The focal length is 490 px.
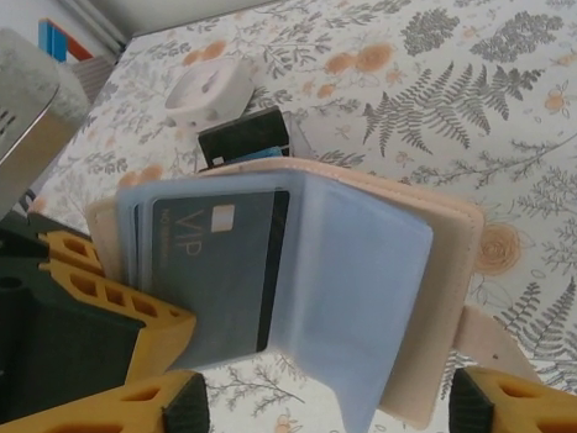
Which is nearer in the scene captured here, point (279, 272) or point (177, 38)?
point (279, 272)

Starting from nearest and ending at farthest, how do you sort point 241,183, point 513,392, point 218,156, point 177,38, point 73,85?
point 513,392 → point 73,85 → point 241,183 → point 218,156 → point 177,38

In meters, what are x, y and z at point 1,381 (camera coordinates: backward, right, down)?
(-0.158, -0.089, 0.052)

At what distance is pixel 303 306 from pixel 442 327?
0.207ft

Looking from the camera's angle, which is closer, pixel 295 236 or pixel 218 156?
pixel 295 236

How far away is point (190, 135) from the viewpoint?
59.2 centimetres

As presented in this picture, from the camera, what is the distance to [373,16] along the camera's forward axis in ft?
1.722

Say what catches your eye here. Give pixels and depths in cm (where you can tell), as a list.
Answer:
- card holder [424, 279]
- dark credit card [208, 267]: 19.7 cm

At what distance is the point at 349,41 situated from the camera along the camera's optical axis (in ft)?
1.725

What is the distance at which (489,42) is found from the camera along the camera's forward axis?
1.377ft

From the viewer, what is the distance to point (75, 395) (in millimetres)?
167

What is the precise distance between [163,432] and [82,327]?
3.81 inches

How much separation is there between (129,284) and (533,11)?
0.411 metres

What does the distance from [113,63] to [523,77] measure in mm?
740

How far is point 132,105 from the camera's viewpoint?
708 millimetres

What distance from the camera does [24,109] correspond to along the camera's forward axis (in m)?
0.131

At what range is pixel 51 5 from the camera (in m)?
0.809

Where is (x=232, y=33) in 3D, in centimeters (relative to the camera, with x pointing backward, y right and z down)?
(-66.6, -7.4, -24.8)
